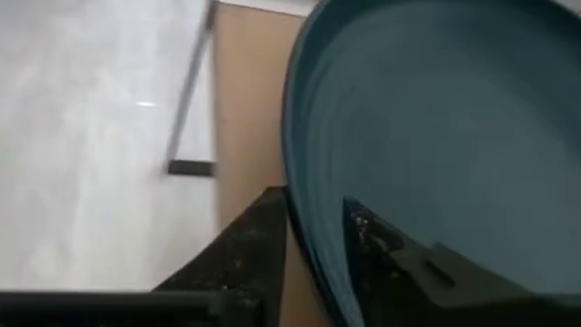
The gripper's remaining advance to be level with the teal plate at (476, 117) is 80 mm.
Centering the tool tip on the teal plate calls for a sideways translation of 80 mm right.
